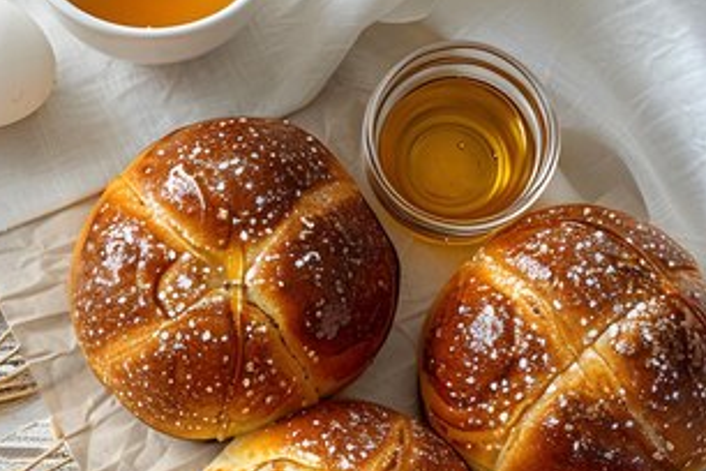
**Question:** What gripper opening do I need for the golden brown bun at pixel 231,278?
**Answer:** 10.3 cm

**Question:** Please check if the honey in glass bowl at pixel 460,141's width goes beyond 10 cm.
**Answer:** No

**Question:** From the camera, how far is the golden brown bun at pixel 231,278?
**Answer:** 69.5 cm

